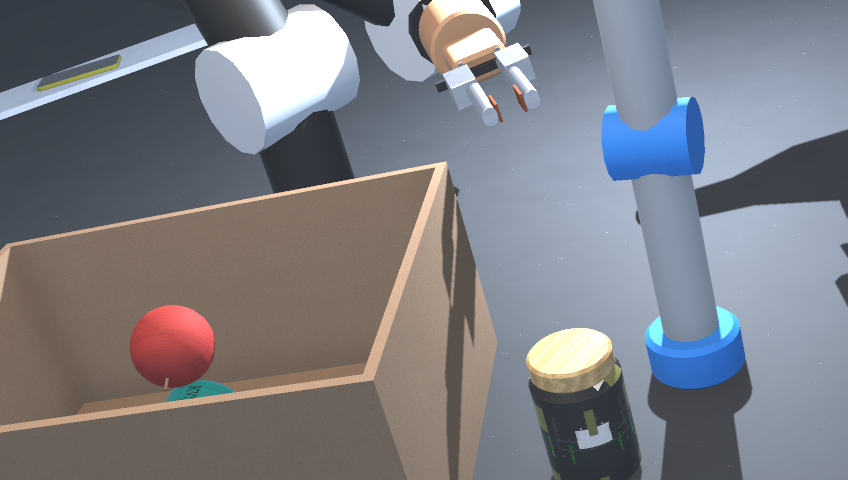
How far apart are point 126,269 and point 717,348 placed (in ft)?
1.629

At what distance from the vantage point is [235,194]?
4.837ft

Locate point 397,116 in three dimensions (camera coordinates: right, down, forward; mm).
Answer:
(-35, -165, 1572)

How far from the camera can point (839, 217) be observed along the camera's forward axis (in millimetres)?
1026

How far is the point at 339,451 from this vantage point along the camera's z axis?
69.0 centimetres

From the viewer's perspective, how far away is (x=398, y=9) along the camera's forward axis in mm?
1154

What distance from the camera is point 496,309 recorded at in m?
1.044

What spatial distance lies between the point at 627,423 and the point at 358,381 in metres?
0.207

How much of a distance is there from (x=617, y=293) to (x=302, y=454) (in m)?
0.404

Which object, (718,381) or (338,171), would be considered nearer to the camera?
(718,381)

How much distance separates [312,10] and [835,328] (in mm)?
574

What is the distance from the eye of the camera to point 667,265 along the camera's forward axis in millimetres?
830

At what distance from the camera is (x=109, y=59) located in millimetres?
2242

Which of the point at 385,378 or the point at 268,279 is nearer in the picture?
the point at 385,378

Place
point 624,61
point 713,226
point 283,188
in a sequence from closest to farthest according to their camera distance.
1. point 624,61
2. point 713,226
3. point 283,188

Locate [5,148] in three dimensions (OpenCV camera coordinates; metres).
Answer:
(-0.695, -0.152, 1.955)

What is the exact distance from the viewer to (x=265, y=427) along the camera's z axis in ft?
2.265

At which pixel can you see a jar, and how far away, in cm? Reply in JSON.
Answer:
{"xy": [583, 406], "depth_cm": 75.2}
